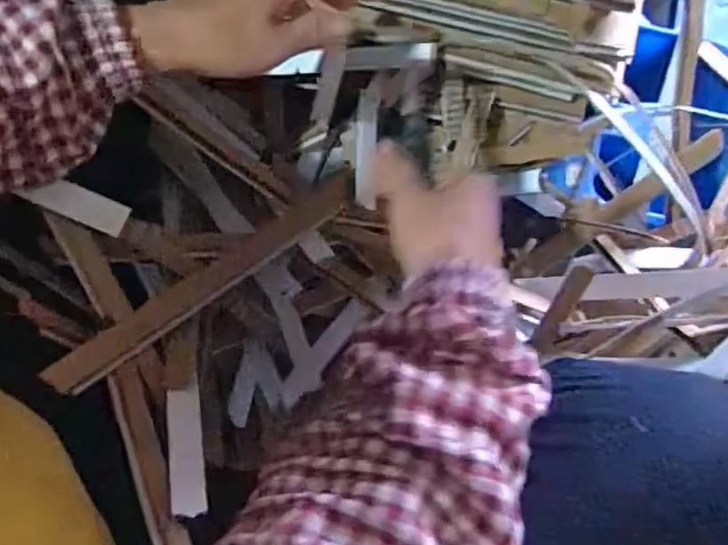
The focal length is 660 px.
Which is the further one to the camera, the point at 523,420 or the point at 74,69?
the point at 74,69

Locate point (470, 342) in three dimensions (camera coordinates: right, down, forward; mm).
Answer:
(46, 31, 290)

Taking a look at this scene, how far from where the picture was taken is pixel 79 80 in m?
0.339

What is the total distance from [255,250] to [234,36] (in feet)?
0.467

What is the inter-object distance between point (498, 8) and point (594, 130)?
0.125 m

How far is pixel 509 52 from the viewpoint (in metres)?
0.528

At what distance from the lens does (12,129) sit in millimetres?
322

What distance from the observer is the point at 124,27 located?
340 millimetres

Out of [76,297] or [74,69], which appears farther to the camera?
[76,297]

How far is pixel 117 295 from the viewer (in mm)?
398

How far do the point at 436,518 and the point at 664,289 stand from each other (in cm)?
34.6

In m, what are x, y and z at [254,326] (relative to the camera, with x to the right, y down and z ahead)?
(-0.083, 0.041, 0.504)

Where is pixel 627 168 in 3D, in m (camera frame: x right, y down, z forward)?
(0.234, -0.092, 0.592)

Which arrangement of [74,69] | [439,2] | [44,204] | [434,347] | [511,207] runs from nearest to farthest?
[434,347], [74,69], [44,204], [439,2], [511,207]

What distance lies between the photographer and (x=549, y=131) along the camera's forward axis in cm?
55.5

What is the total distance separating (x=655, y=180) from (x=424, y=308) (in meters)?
0.338

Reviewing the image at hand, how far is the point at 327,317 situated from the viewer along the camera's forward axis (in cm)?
55.4

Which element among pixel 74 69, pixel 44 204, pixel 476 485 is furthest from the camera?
pixel 44 204

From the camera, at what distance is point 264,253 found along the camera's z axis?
1.485ft

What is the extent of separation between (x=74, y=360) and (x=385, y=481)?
0.199 m

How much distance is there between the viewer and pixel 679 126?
21.60 inches

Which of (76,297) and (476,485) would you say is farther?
(76,297)

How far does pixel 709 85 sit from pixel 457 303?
1.561ft
